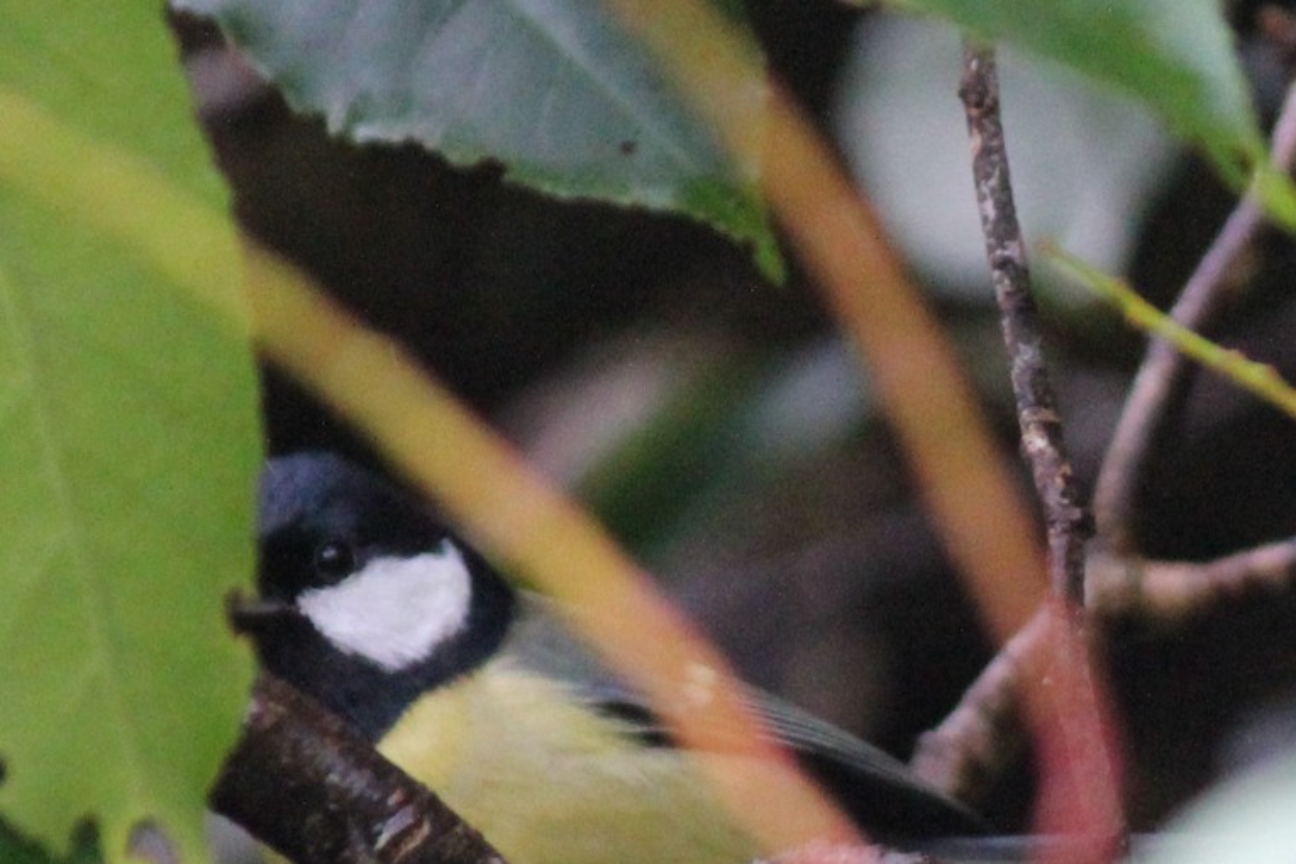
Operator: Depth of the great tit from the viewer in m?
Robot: 0.485 m
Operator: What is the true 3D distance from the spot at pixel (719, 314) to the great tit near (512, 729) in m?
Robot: 0.149 m
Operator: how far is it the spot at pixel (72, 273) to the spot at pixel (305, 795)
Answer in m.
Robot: 0.068 m
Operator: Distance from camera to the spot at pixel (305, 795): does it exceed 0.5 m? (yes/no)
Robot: no
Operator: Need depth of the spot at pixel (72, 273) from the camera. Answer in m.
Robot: 0.270 m
